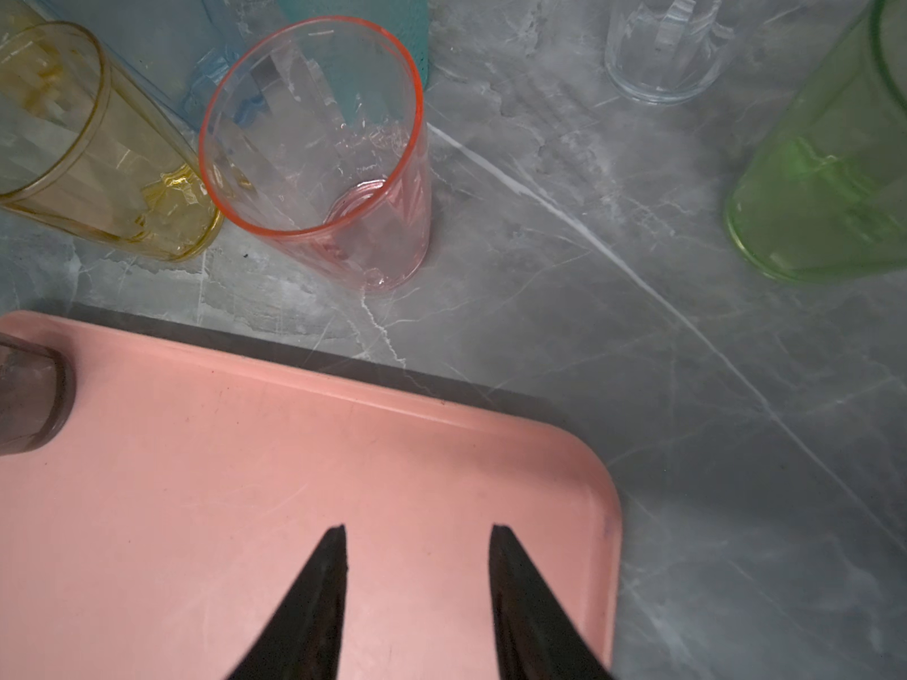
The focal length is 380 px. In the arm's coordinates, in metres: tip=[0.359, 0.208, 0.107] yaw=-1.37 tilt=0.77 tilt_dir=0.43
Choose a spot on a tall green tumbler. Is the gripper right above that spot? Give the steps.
Tall green tumbler: pixel (829, 206)
Going straight down, the gripper lands at: (449, 498)
Offset right in the picture ≈ 0.138 m
Offset up in the picture ≈ 0.095 m
Picture right, in the arm's axes = (cos(yaw), sin(yaw)) = (cos(-1.37), sin(-1.37)) = (0.199, -0.980)
Picture up, in the arm's axes = (-sin(yaw), cos(yaw)) = (0.980, 0.199)
Move = offset right × picture right + offset up × picture up = 0.138 × (0.199, -0.980) + 0.095 × (0.980, 0.199) = (0.121, -0.116) m
New position = tip + move = (0.359, 0.208) + (0.121, -0.116) = (0.480, 0.092) m
Distance to move = √(0.121² + (-0.116)²) = 0.168 m
Lined up (within 0.02 m)? 0.168 ≥ 0.02, so no
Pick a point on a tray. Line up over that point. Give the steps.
Tray: pixel (111, 553)
Going straight down, the gripper lands at: (449, 498)
Offset right in the picture ≈ -0.182 m
Offset up in the picture ≈ -0.029 m
Picture right, in the arm's axes = (cos(yaw), sin(yaw)) = (cos(-1.37), sin(-1.37)) = (0.199, -0.980)
Picture up, in the arm's axes = (-sin(yaw), cos(yaw)) = (0.980, 0.199)
Move = offset right × picture right + offset up × picture up = -0.182 × (0.199, -0.980) + (-0.029) × (0.980, 0.199) = (-0.065, 0.173) m
New position = tip + move = (0.359, 0.208) + (-0.065, 0.173) = (0.294, 0.381) m
Distance to move = √((-0.065)² + 0.173²) = 0.185 m
Lined up before moving (within 0.02 m)? 0.185 ≥ 0.02, so no
